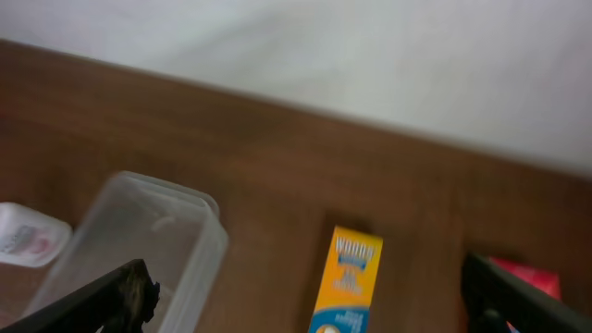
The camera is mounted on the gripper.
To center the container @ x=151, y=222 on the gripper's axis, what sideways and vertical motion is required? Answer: It's 19.6cm left and 16.9cm down.
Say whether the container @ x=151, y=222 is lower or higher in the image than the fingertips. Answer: In the image, the container @ x=151, y=222 appears higher than the fingertips.
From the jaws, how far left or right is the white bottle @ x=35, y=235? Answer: Probably 30.9cm left.
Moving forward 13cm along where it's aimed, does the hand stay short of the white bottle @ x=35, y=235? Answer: Yes.
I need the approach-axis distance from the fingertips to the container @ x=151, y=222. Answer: Still 26.6cm.
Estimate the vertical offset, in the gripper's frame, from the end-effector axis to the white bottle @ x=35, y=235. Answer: It's 15.2cm down in the gripper's frame.
